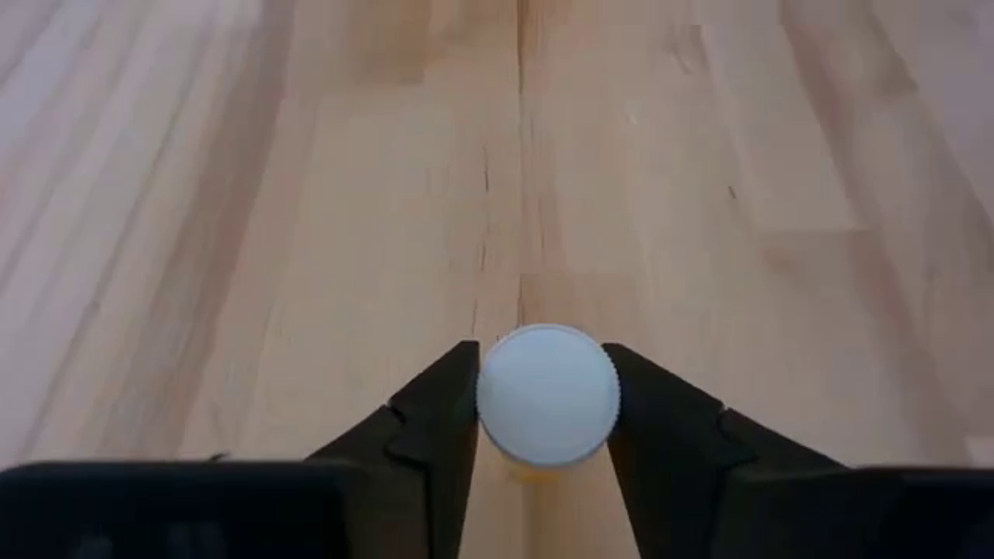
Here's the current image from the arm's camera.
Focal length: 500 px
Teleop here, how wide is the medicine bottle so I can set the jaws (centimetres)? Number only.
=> 2.7
